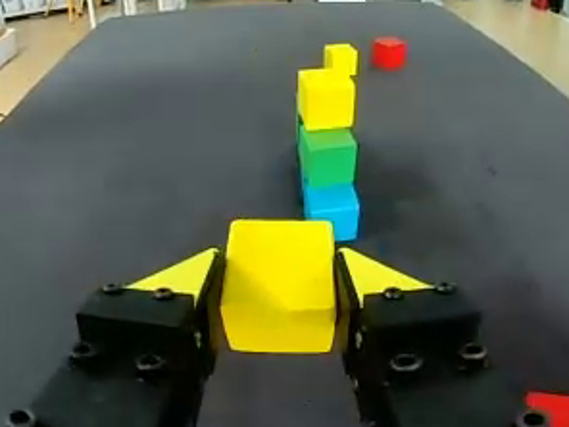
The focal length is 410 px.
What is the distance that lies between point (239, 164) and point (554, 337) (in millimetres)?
262

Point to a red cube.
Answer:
[554,424]

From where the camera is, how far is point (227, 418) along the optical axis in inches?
6.96

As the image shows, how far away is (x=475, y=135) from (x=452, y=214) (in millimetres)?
119

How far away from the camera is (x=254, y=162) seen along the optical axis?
1.078 ft

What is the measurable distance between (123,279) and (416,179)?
221 mm

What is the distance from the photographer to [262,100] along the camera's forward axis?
0.408 meters

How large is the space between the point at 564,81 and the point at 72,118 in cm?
275.0

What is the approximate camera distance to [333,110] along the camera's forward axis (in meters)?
0.245

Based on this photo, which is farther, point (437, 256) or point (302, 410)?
point (437, 256)

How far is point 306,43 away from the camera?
534mm

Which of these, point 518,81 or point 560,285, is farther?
point 518,81

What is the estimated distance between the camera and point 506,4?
3.479m

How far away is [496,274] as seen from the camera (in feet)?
0.757

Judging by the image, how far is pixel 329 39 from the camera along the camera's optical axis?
0.542 meters

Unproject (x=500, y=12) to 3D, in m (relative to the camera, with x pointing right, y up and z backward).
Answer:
(2.164, 1.857, -3.230)

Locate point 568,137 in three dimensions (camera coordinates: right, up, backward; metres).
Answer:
(0.286, 0.058, -0.334)

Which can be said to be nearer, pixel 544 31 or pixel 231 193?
pixel 231 193
